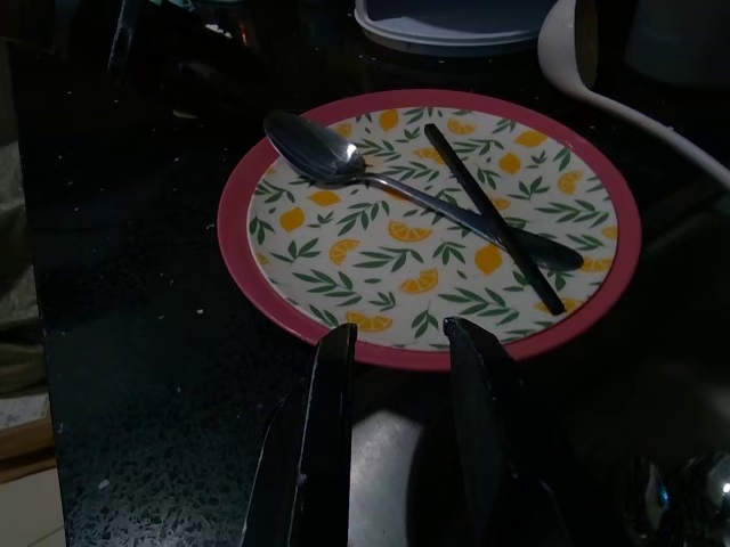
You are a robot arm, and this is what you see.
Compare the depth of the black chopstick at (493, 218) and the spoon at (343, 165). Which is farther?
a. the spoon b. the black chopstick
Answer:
a
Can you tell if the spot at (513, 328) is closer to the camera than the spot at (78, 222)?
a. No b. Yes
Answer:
b
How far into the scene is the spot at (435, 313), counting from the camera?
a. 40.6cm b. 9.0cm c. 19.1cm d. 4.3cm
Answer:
c
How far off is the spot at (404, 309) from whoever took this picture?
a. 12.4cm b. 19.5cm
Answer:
b
